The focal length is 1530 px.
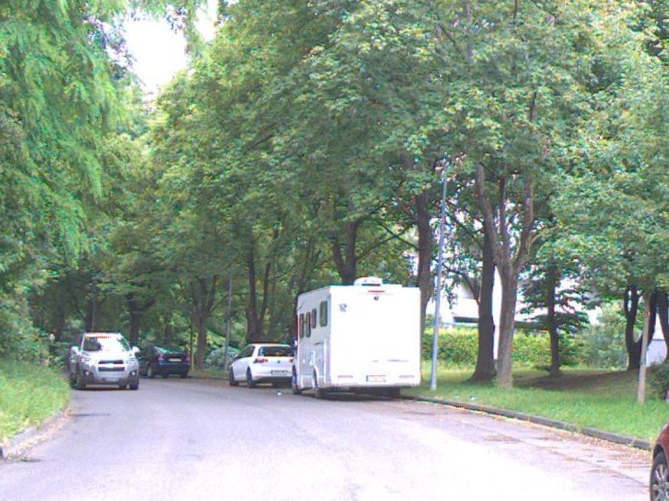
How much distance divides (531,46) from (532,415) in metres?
9.06

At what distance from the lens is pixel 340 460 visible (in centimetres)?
1841

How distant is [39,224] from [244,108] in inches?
569

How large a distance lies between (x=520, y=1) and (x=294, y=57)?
7075mm

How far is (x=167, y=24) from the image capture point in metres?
21.5

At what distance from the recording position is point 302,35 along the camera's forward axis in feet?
133

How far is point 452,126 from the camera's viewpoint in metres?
33.7

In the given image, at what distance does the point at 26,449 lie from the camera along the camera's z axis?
20261mm

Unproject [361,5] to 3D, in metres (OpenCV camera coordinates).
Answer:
(0.72, -5.87, 38.97)

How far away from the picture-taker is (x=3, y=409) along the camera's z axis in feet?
76.3

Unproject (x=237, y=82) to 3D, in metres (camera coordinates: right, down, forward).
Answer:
(-2.72, -4.56, 44.71)

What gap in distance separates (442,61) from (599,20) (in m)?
5.88

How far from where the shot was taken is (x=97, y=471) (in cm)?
1707

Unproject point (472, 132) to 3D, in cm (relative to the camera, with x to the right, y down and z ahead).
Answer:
(307, -250, 3396)

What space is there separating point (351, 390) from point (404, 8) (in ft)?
36.7

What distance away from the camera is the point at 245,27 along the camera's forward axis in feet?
149

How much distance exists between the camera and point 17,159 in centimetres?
3078
